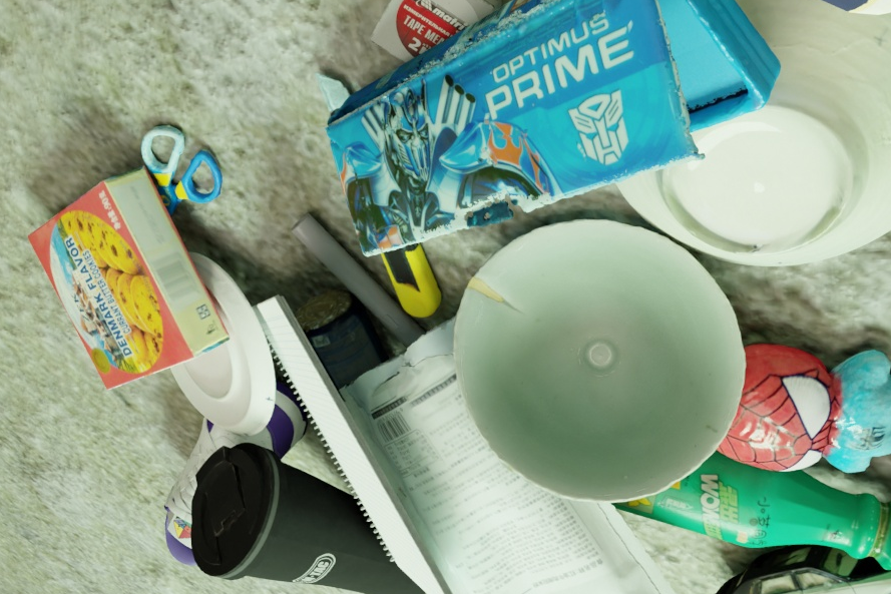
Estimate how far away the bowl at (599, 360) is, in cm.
57.9
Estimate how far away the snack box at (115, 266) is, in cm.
71.2
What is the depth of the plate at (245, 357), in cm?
73.2
